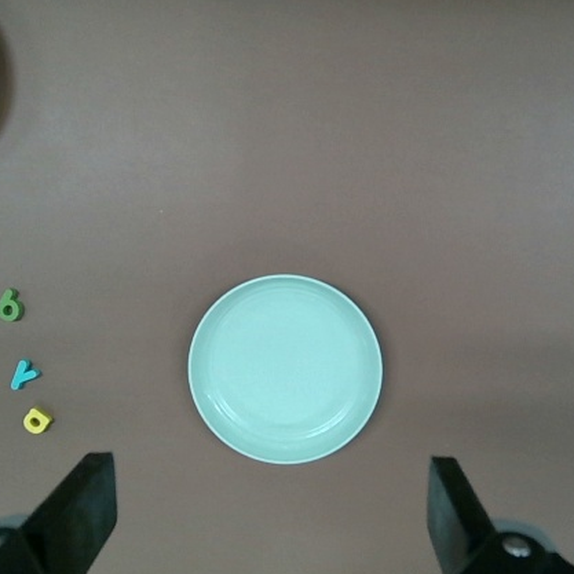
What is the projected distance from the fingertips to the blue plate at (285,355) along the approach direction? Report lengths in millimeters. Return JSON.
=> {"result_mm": 391}
